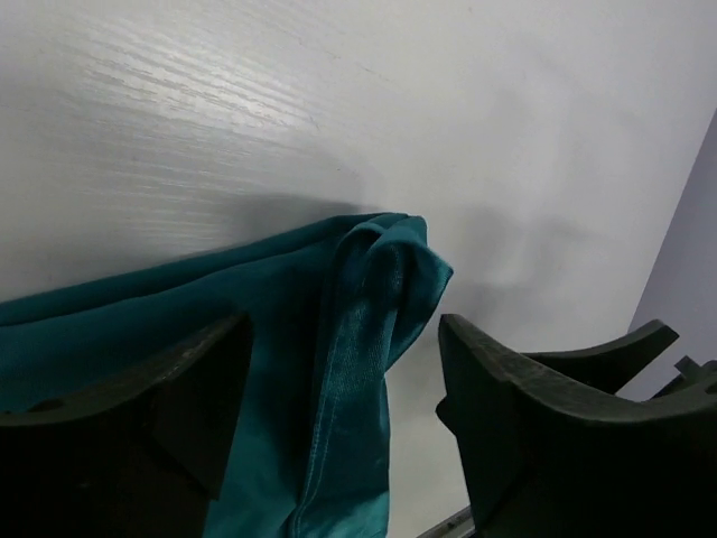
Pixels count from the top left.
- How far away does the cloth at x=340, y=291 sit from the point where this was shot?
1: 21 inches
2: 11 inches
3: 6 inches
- 3
